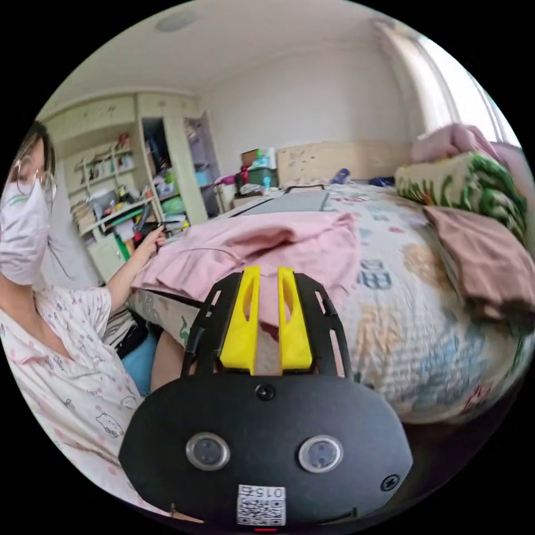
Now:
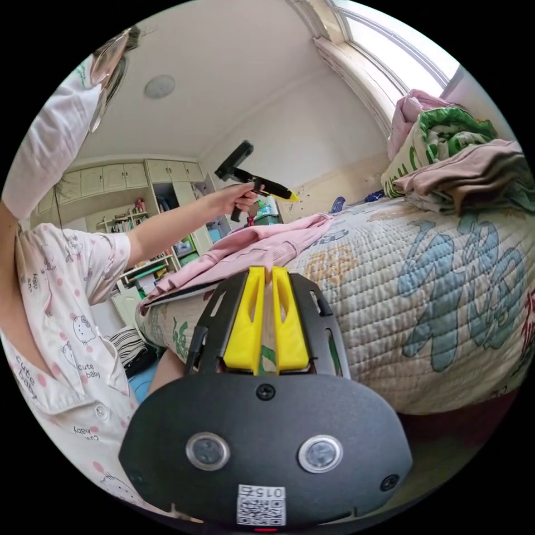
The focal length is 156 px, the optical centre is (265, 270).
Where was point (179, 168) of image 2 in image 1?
[173, 102]
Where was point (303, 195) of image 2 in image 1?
[307, 155]
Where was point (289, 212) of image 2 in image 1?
[288, 169]
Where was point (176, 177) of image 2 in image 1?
[169, 112]
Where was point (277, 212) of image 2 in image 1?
[275, 166]
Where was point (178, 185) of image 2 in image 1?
[170, 120]
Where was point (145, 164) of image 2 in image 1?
[136, 98]
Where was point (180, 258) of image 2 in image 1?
[162, 202]
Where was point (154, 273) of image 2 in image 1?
[132, 218]
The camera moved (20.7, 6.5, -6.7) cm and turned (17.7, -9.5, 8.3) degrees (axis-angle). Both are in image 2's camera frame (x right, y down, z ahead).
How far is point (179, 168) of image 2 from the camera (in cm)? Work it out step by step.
Match in image 1: (173, 102)
Lens distortion: too large to triangulate
Depth by eye ≈ 346.7 cm
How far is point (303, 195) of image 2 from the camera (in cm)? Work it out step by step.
Match in image 1: (307, 155)
Lens distortion: too large to triangulate
Depth by eye ≈ 306.5 cm
